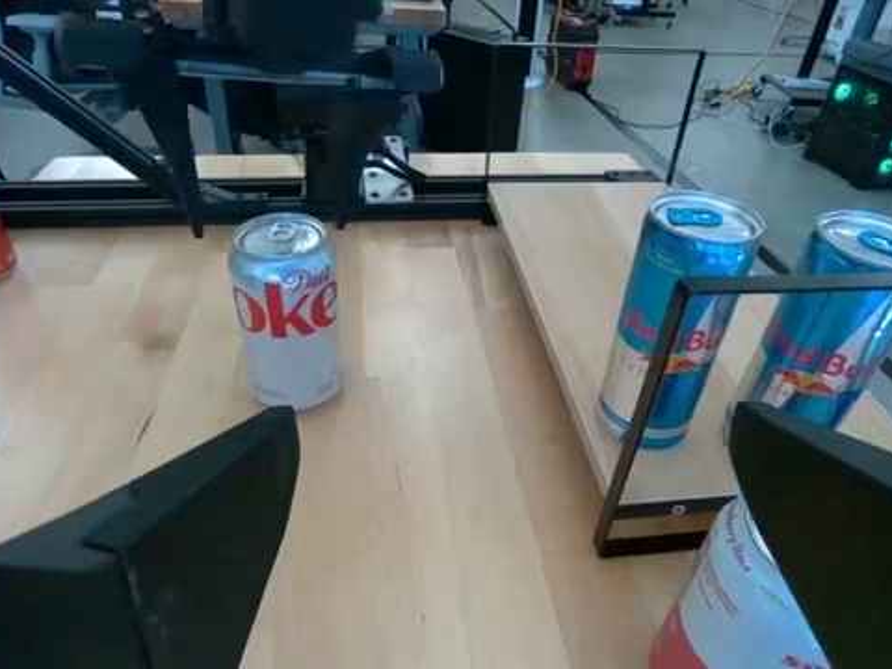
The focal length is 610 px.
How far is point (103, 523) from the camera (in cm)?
6.5
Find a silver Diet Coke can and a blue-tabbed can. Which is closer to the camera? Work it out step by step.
Silver Diet Coke can: pixel (279, 257), depth ≈ 34.7 cm
Blue-tabbed can: pixel (833, 331), depth ≈ 26.8 cm
Depths: 26.8 < 34.7
Closer to the camera: blue-tabbed can
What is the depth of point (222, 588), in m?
0.08
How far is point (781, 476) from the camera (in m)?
0.09
